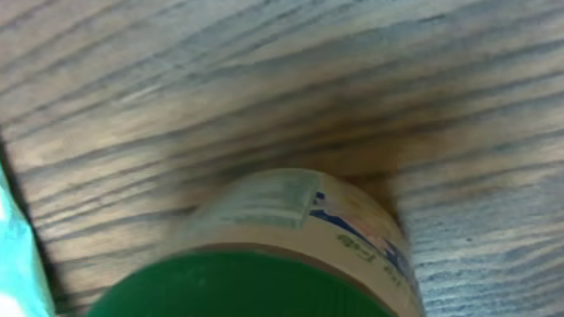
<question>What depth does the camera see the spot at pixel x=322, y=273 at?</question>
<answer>From the lens, the spot at pixel x=322, y=273 is about 7.2 centimeters away.</answer>
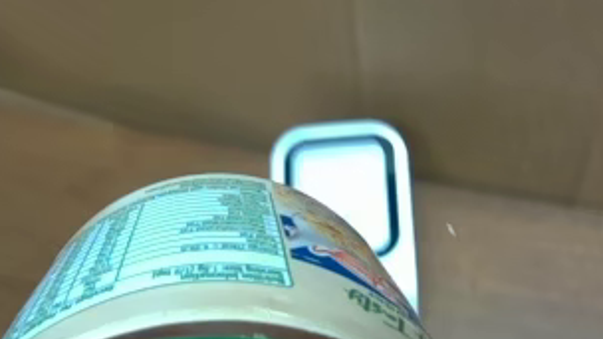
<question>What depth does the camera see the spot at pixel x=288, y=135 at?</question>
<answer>From the lens, the spot at pixel x=288, y=135 is about 43.8 centimeters away.</answer>
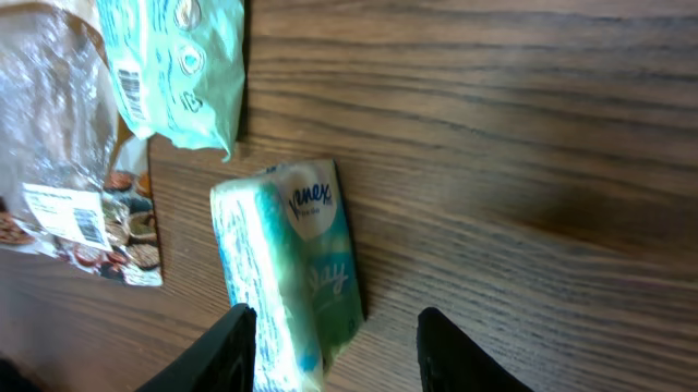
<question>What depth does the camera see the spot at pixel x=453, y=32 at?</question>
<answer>From the lens, the spot at pixel x=453, y=32 is about 11.3 centimeters away.</answer>
